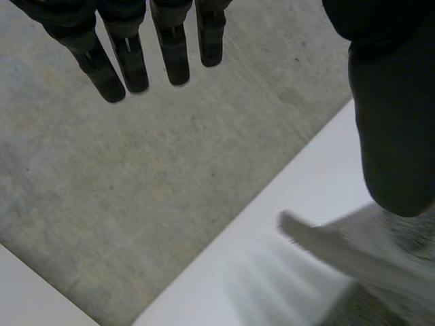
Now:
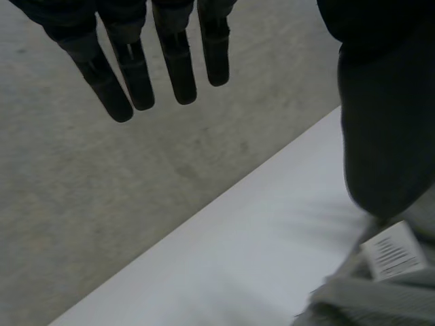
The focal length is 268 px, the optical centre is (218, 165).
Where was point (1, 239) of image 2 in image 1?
[130, 191]
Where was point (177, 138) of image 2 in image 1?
[274, 61]
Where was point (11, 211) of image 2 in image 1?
[132, 164]
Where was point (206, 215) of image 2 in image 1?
[325, 139]
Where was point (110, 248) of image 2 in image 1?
[228, 190]
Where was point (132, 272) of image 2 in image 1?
[259, 209]
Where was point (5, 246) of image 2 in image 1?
[135, 198]
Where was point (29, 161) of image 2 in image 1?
[135, 112]
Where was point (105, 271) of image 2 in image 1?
[227, 213]
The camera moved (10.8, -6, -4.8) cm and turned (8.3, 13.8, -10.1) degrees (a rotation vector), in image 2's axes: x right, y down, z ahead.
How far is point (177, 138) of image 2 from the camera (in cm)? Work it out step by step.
Same point in image 1: (274, 61)
Lens distortion: small
Corrected for the turn = (274, 61) rotated by (-8.3, -13.8, 10.1) degrees = (221, 111)
Parallax in x = 221 - 177 = 44 px
Pixels from centre = 221 - 218 = 3 px
Depth = (focal length × move right - pixels from centre × move ahead) / parallax = (268 × 10.8 - 3 × (-4.8)) / 44 = (2894.4 - (-14.4)) / 44 = 2908.8 / 44 = 66.1 cm
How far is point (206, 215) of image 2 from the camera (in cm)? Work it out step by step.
Same point in image 1: (325, 139)
Lens distortion: small
Corrected for the turn = (325, 139) rotated by (-8.3, -13.8, 10.1) degrees = (255, 191)
Parallax in x = 255 - 206 = 49 px
Pixels from centre = 255 - 218 = 37 px
Depth = (focal length × move right - pixels from centre × move ahead) / parallax = (268 × 10.8 - 37 × (-4.8)) / 49 = (2894.4 - (-177.6)) / 49 = 3072 / 49 = 62.7 cm
